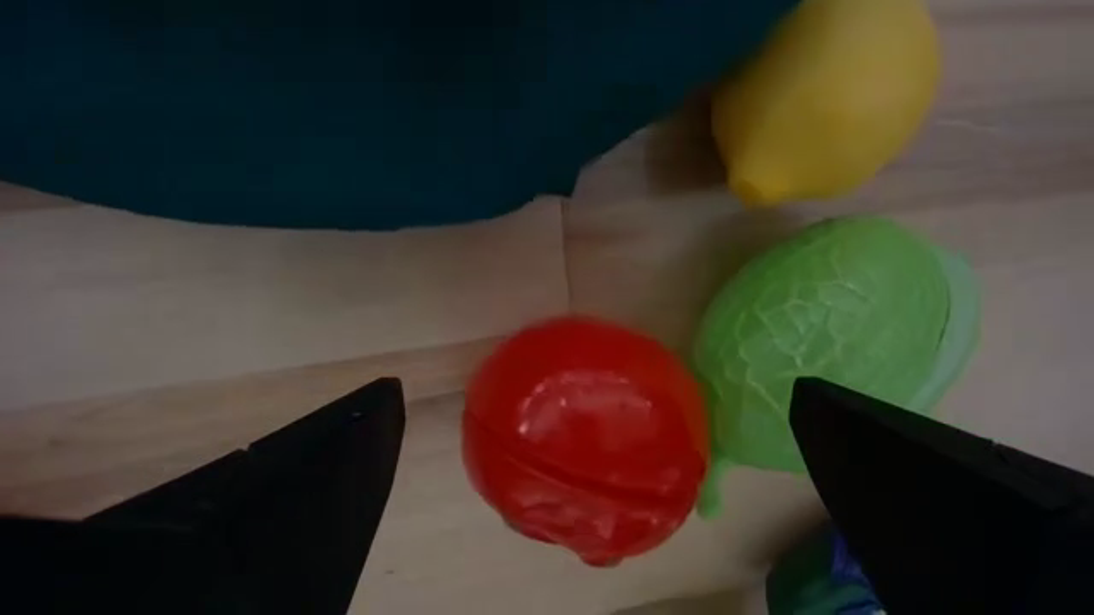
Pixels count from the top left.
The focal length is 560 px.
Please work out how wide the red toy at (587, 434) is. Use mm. Around 53 mm.
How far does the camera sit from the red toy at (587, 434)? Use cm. Around 10.7 cm.
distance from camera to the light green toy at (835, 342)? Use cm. Around 11.4 cm.
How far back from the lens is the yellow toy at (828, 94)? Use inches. Around 4.1 in.
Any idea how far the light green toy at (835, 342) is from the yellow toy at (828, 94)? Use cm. Around 4.9 cm.
